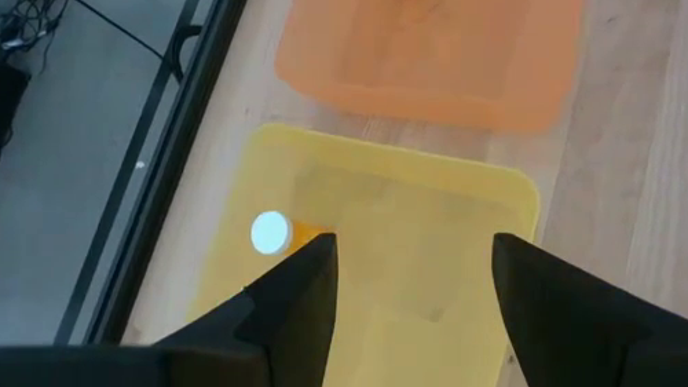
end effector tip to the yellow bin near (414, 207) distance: 0.197 m
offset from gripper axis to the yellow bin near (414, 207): right 0.015 m, then down 0.068 m
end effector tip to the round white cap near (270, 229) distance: 0.176 m
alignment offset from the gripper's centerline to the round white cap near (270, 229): left 0.075 m, then down 0.066 m
